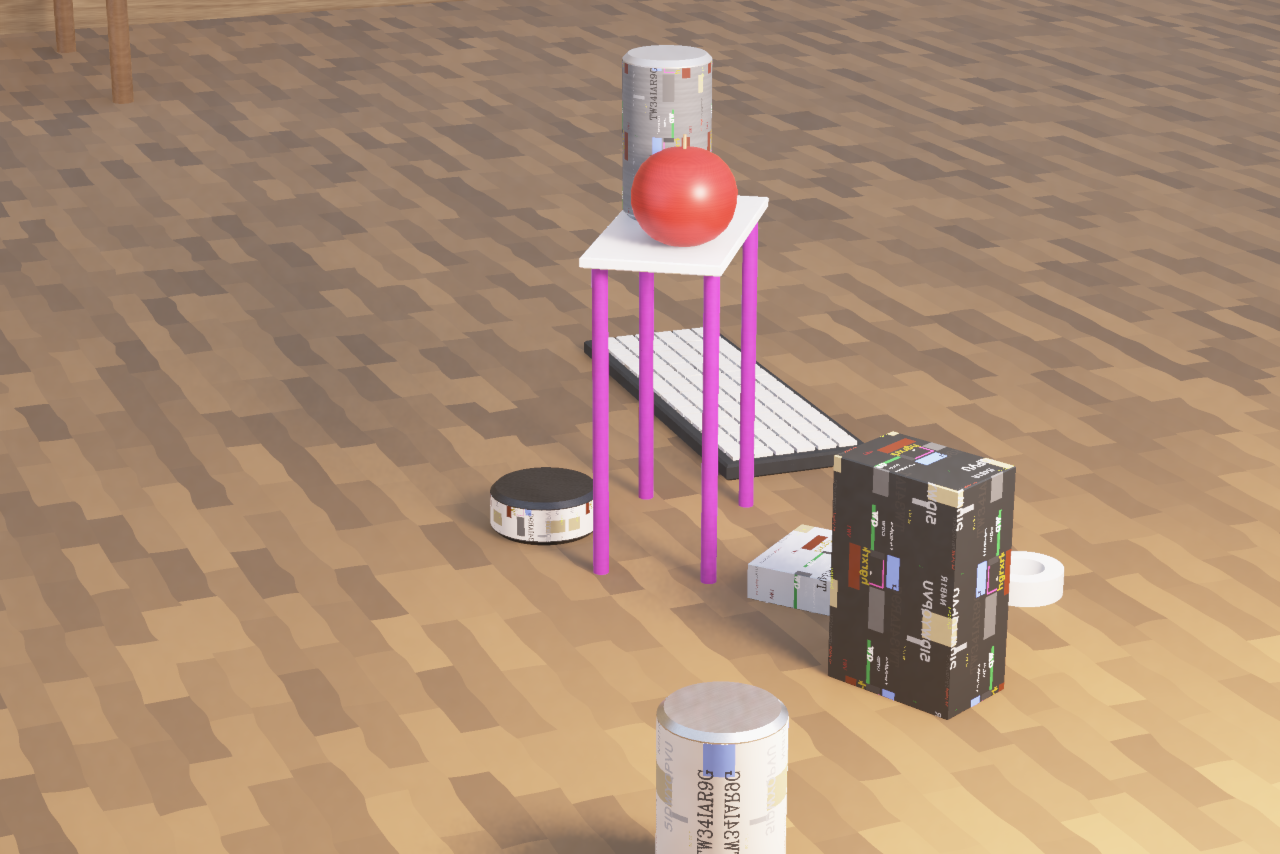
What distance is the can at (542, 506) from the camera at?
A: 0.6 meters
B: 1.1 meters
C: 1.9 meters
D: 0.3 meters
C
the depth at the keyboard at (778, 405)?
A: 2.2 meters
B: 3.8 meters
A
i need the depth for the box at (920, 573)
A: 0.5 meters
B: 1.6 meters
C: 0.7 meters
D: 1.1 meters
B
